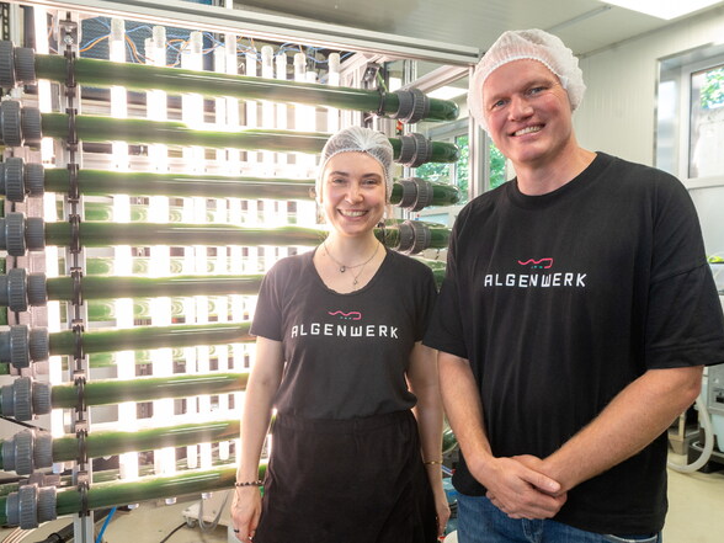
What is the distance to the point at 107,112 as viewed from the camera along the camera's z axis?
2800 mm

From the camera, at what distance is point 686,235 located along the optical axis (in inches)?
41.2

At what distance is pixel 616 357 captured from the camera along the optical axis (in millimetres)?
1103

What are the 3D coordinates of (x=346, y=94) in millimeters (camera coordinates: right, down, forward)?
(-50, -548, 1697)

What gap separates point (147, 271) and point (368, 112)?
901mm

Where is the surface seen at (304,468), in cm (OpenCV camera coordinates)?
(-14, 48, 132)

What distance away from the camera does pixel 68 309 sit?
1.44 meters

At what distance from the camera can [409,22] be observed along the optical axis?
470cm

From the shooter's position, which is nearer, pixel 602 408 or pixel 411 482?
pixel 602 408

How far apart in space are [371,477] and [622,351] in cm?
62

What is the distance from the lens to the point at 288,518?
1.33m

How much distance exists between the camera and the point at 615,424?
1053mm

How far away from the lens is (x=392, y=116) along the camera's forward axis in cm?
183

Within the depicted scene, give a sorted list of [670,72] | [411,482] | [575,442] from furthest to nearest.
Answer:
[670,72], [411,482], [575,442]

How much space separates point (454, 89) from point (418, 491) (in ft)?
18.6

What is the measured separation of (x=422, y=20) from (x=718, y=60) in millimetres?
2540

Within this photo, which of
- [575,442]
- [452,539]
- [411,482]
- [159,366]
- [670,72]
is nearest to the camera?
[575,442]

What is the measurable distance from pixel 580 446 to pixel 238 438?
99 centimetres

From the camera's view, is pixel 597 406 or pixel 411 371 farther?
pixel 411 371

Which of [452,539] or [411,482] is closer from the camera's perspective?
[411,482]

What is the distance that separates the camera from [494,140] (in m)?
1.27

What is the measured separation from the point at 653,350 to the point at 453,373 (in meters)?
0.42

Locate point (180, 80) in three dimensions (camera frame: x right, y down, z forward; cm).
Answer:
(-50, -52, 148)
